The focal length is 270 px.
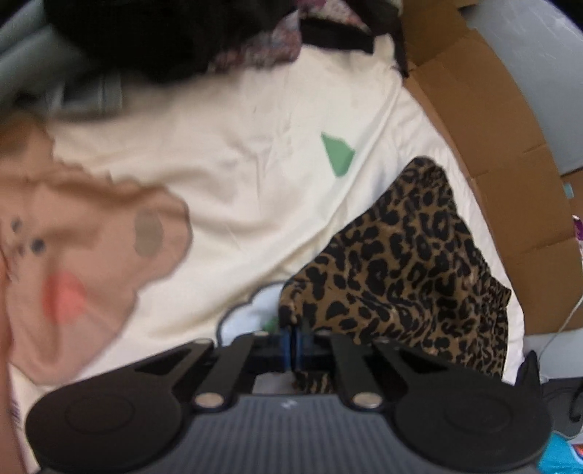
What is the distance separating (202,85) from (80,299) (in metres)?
0.197

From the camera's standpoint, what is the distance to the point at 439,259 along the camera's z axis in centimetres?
24.8

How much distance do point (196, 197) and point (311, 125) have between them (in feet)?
0.486

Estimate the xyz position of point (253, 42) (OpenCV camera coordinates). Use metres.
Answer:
(-0.039, -0.222, 0.213)

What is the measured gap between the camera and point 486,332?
12.72 inches

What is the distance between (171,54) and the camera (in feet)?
0.483

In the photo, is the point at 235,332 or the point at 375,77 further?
the point at 375,77

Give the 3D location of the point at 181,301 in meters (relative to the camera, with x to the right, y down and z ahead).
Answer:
(-0.074, 0.030, 0.171)

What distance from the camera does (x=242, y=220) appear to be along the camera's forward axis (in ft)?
0.659

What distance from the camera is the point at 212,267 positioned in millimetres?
186

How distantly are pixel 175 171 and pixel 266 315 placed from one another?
0.416 feet

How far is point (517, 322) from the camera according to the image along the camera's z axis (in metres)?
0.443

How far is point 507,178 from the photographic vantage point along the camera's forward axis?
1.449 ft

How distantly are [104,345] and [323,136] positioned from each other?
270 millimetres

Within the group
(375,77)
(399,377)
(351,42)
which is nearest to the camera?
(399,377)

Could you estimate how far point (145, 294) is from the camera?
6.28 inches

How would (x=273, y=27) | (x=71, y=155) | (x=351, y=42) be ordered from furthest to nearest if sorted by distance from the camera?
(x=351, y=42)
(x=273, y=27)
(x=71, y=155)

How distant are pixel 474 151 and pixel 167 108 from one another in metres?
0.618

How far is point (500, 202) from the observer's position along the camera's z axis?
0.475 m

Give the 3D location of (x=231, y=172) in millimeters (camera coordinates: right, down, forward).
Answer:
(-46, -65, 200)

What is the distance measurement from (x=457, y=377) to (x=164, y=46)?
9.79 inches

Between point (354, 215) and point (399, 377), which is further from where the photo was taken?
point (354, 215)

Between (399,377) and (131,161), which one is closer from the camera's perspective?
(399,377)
